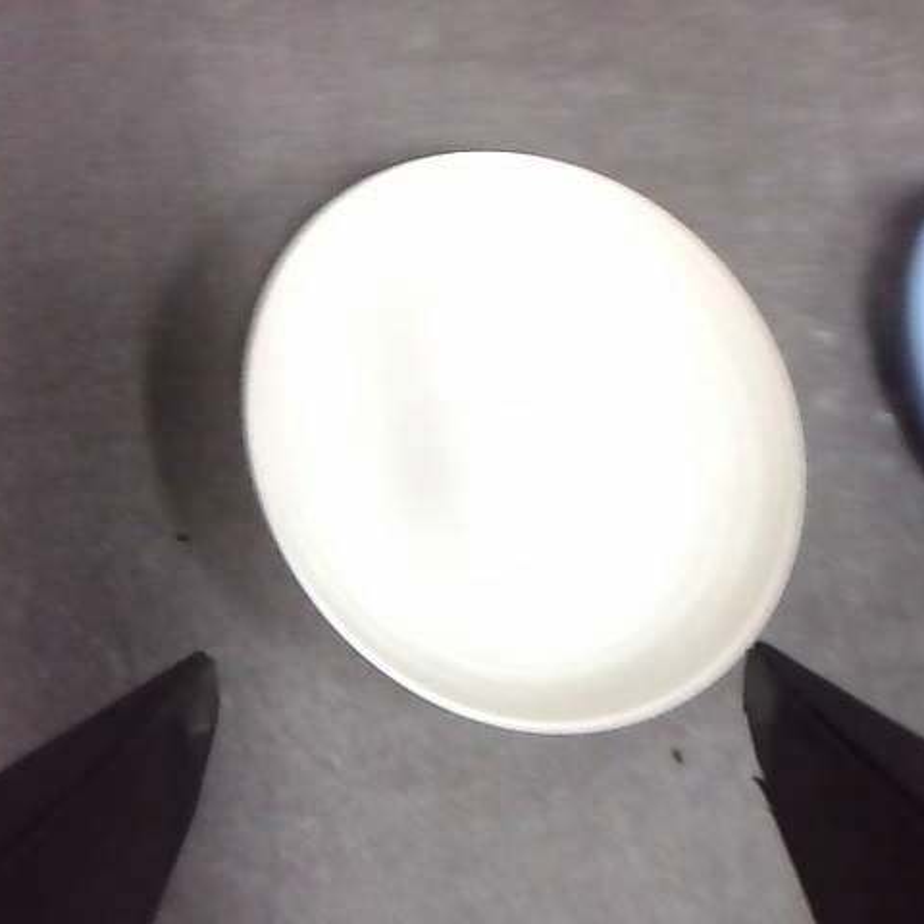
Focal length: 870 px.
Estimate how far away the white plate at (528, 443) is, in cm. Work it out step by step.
Actual size ~ 20.4 cm
Opposite edges: (389, 170), (660, 711)
Size in pixels = sqrt((660 - 389)**2 + (711 - 170)**2) = 605 px
Distance from the camera = focal length * actual size / size in pixels = 870 * 20.4 / 605 = 29.3 cm
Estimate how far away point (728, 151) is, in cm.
39.1
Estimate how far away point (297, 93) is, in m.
0.33
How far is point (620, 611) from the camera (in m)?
0.31
